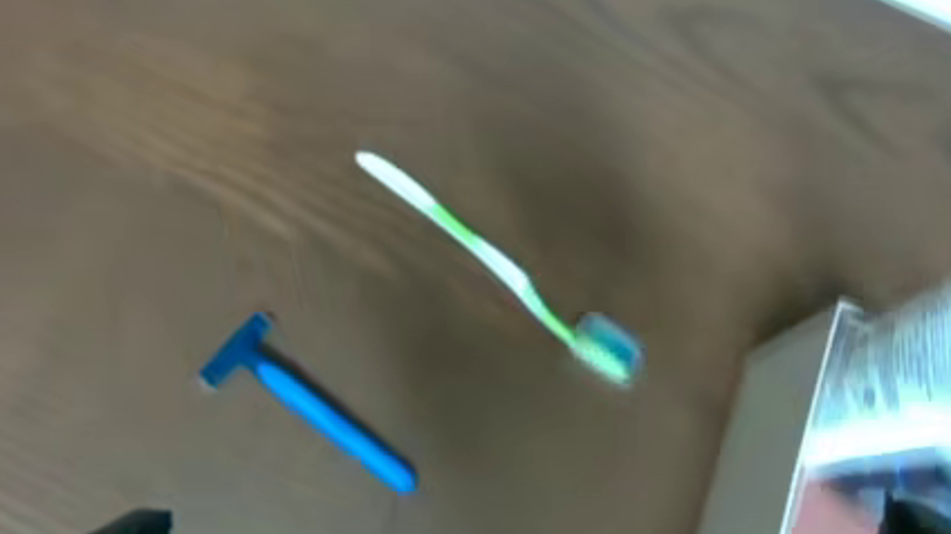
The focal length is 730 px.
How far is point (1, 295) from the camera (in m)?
0.35
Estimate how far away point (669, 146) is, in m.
0.45
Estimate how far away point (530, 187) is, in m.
0.42
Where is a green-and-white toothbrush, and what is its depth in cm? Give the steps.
Position in the image: (597, 339)
Edges: (356, 154), (636, 371)
Size in pixels = √((636 - 356)² + (371 - 154)²) = 354 px
Real size ≈ 19.4 cm
Distance = focal length × real size / size in pixels = 730 × 19.4 / 354 = 40.0 cm
